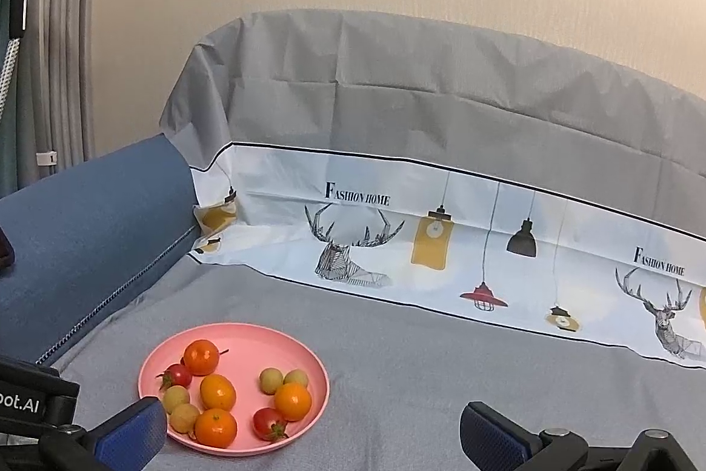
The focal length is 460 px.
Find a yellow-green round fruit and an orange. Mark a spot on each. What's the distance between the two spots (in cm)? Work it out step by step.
Yellow-green round fruit: at (175, 394), depth ≈ 43.5 cm
Orange: at (293, 400), depth ≈ 43.9 cm
Gap across the image ≈ 12.0 cm
Depth gap = 43.9 - 43.5 = 0.4 cm
Total distance = √(gap across the image² + depth gap²) = √(12.0² + 0.4²) = 12.0 cm
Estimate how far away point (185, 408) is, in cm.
41.7
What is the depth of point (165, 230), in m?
0.678
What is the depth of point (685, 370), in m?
0.561
